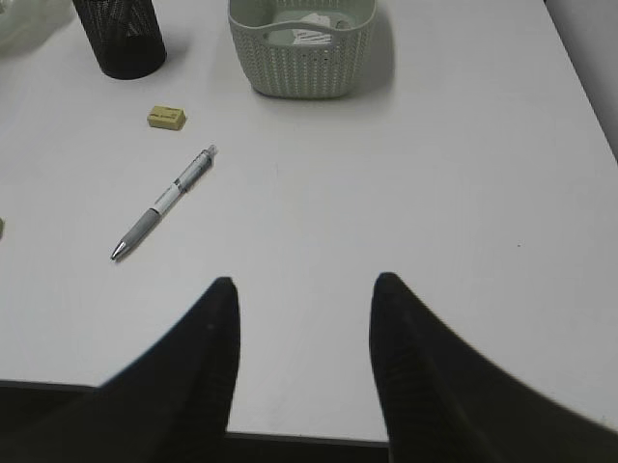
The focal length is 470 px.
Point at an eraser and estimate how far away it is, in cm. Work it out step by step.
Position in the image: (167, 118)
Opposite edges: (148, 115), (185, 120)
Size in pixels = sqrt((185 - 148)**2 + (120 - 115)**2) = 37 px
Actual size ~ 3.8 cm
Depth = focal length * actual size / size in pixels = 470 * 3.8 / 37 = 48.3 cm
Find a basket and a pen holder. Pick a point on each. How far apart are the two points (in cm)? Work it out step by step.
Basket: at (303, 58), depth ~ 47.1 cm
Pen holder: at (122, 39), depth ~ 51.1 cm
Gap in the image plane ~ 19.7 cm
Depth gap = 51.1 - 47.1 = 4.0 cm
Total distance = sqrt(gap in the image plane**2 + depth gap**2) = sqrt(19.7**2 + 4.0**2) = 20.1 cm
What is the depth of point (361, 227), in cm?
41.2
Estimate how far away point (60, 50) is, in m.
0.578
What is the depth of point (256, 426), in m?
0.316
